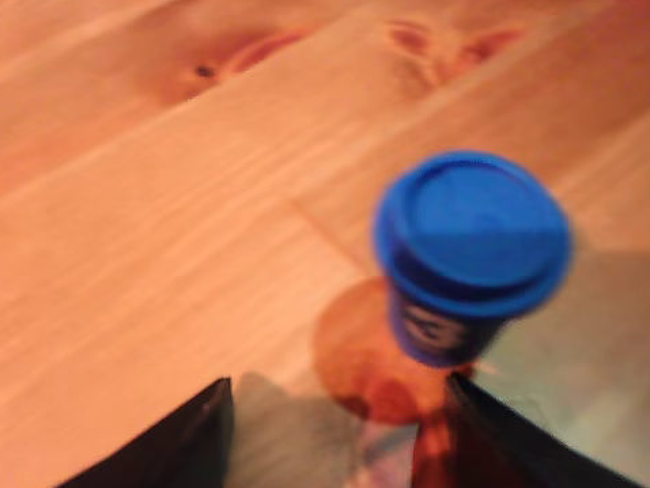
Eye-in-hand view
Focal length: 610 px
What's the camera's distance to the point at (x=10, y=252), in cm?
15.9 cm.
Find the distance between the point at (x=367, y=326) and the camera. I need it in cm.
14.8 cm.
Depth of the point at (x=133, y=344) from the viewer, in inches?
5.7 in.
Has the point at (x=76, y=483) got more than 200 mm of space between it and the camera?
No.
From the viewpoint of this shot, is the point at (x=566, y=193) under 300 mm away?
Yes.
